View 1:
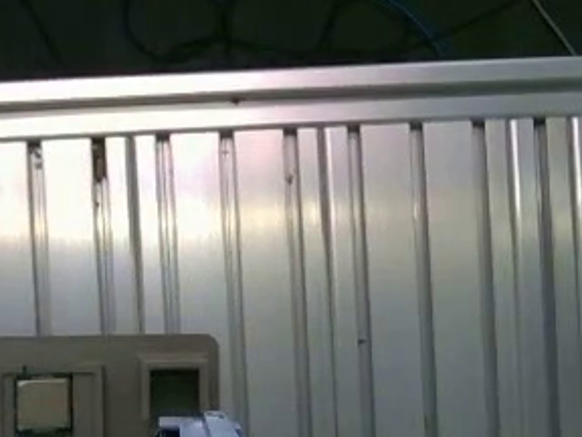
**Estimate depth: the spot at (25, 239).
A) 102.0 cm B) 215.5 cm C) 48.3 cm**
C

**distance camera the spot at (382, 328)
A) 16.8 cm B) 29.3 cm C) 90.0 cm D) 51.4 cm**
D

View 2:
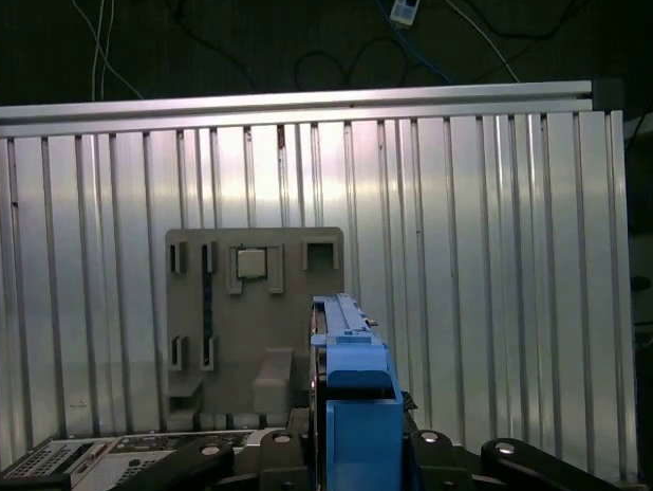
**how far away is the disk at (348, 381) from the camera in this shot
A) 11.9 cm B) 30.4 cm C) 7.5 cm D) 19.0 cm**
A

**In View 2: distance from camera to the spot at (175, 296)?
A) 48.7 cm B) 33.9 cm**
A

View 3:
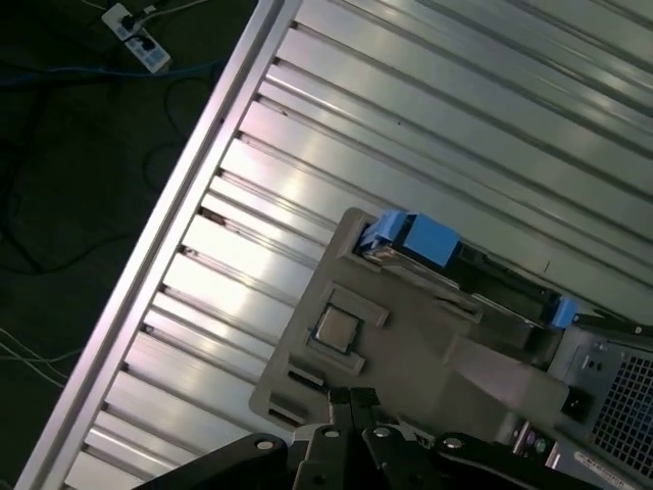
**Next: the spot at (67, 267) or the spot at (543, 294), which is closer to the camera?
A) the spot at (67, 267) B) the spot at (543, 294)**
B

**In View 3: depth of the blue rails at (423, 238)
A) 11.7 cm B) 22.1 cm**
B

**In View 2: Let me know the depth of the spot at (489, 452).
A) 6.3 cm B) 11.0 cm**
B

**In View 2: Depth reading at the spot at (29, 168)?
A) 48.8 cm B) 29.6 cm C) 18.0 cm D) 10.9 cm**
A

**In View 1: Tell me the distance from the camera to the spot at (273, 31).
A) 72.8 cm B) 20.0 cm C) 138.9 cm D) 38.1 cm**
C

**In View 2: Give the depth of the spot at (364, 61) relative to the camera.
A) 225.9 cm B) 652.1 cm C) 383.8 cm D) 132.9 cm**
D

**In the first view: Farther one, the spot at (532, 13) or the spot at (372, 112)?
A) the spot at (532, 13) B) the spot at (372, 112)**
A

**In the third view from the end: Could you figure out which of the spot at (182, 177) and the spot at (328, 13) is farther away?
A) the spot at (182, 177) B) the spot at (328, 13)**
B

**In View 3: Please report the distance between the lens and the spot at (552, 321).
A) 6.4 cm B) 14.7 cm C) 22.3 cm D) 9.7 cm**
C

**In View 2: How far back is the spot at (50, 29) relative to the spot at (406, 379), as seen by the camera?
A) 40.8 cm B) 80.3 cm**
B

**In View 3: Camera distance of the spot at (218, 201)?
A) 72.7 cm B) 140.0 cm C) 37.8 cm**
C

